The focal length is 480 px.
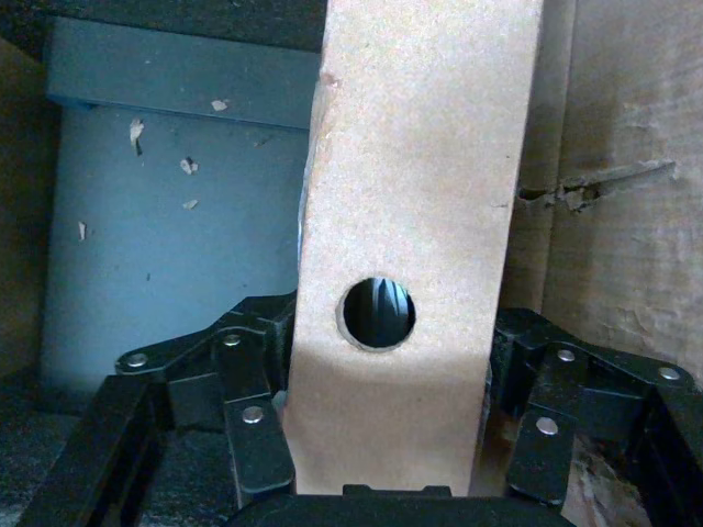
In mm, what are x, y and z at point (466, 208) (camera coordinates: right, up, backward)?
(29, 14, -121)

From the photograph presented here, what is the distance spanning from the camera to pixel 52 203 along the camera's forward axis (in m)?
0.256

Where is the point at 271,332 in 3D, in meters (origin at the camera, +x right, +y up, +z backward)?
(-0.020, -0.017, -0.120)

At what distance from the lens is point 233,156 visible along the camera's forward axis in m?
0.252

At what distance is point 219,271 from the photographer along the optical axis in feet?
0.850

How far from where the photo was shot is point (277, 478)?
7.7 centimetres

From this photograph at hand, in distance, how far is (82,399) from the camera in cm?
26.5

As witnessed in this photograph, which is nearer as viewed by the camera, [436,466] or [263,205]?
[436,466]

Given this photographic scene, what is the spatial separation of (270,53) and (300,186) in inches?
2.63

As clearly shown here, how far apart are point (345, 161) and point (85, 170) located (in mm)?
194

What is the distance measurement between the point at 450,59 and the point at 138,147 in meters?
0.190

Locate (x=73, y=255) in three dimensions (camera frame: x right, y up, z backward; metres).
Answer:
(-0.152, 0.004, -0.257)

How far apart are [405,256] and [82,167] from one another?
21.0 centimetres

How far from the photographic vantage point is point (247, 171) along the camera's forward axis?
253 millimetres

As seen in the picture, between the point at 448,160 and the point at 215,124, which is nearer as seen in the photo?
the point at 448,160

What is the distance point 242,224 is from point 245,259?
0.019m

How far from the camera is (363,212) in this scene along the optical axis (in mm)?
123

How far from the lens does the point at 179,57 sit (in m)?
0.234

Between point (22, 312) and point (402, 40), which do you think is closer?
point (402, 40)

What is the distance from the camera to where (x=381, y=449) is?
125mm

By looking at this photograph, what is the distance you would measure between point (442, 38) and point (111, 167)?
0.659 ft
